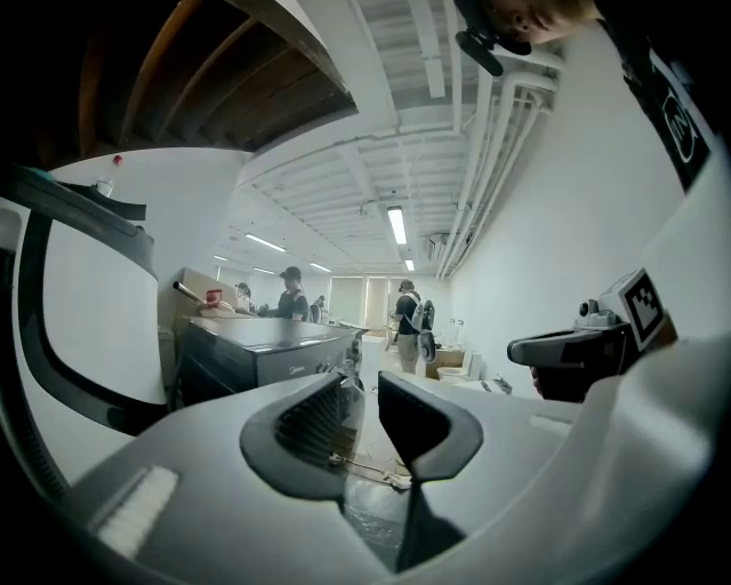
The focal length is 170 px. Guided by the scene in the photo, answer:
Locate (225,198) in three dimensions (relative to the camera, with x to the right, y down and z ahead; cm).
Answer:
(-136.0, -92.7, 134.1)

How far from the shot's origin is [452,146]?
4.423 ft

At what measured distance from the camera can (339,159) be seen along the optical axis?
1737mm

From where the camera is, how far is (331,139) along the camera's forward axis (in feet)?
4.037

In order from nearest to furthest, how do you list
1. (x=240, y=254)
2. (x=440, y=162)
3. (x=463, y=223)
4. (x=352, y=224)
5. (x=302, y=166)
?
(x=440, y=162) → (x=302, y=166) → (x=463, y=223) → (x=352, y=224) → (x=240, y=254)

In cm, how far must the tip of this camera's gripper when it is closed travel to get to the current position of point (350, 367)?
57.6

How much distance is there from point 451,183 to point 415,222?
1.130 m

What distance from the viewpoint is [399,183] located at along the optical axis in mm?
2085

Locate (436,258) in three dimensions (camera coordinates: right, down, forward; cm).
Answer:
(194.7, -79.8, 412.8)

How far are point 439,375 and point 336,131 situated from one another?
3120 millimetres

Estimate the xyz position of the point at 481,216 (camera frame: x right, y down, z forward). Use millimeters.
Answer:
(1702, -1038, 2018)

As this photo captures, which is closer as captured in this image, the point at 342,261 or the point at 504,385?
the point at 504,385

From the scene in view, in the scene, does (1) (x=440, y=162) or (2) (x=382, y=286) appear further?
(2) (x=382, y=286)

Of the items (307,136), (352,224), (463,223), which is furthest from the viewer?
(352,224)

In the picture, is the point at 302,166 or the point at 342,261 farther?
the point at 342,261

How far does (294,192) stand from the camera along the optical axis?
240.1 centimetres

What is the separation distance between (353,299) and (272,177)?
3678 mm

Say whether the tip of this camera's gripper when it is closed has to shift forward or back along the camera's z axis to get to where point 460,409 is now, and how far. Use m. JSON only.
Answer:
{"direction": "back", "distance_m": 0.063}

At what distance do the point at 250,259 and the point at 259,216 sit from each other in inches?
74.36

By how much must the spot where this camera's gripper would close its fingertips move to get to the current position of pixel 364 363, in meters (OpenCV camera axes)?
(0.080, 1.461, 3.228)

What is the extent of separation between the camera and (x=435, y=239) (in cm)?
338.5

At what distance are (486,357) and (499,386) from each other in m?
0.748

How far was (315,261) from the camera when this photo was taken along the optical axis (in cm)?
482.4

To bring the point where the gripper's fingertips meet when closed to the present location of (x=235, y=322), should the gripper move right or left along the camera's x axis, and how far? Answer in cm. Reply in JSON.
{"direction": "left", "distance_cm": 49.1}

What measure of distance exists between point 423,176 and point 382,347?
3.302 m

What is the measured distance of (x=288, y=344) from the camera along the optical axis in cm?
36.8

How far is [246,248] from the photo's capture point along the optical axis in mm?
4028
